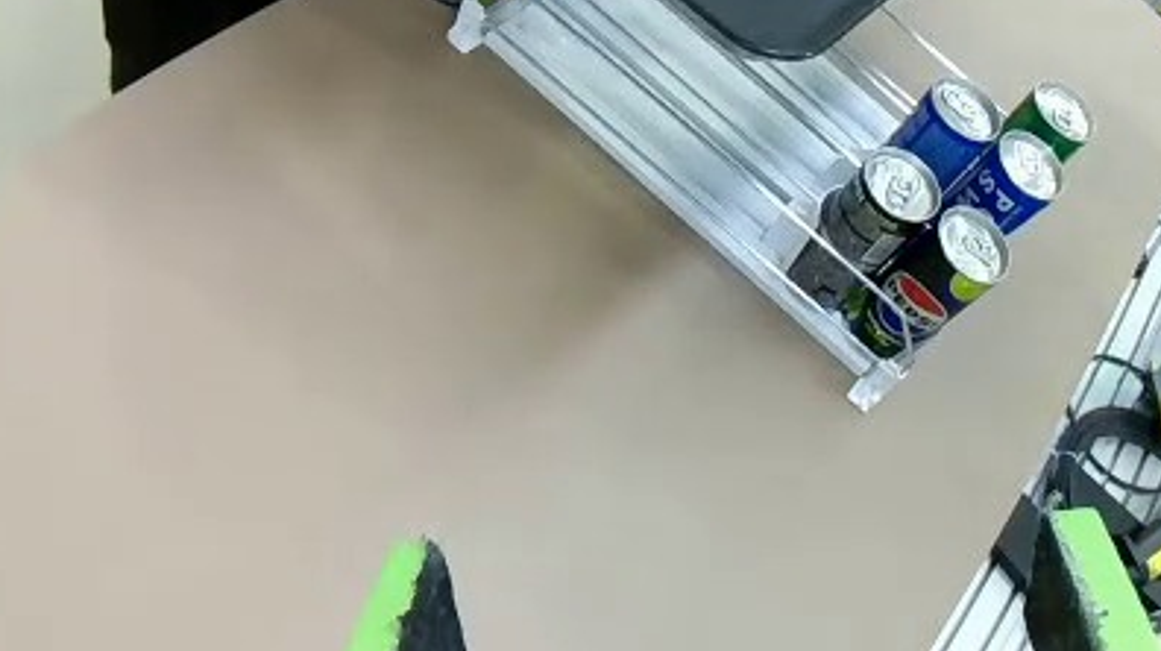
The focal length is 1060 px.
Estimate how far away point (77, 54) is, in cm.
157.9
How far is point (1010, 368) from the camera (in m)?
0.740
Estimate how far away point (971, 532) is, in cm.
65.8
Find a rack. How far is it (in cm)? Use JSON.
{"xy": [737, 139], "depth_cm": 74.8}
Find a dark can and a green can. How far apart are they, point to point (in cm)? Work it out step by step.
Dark can: pixel (886, 203), depth ≈ 60.2 cm
Green can: pixel (1056, 115), depth ≈ 67.7 cm
Offset in the image plane ≈ 15.0 cm
Depth offset = 67.7 − 60.2 = 7.5 cm
Total distance = √(offset in the image plane² + depth offset²) = √(15.0² + 7.5²) = 16.8 cm
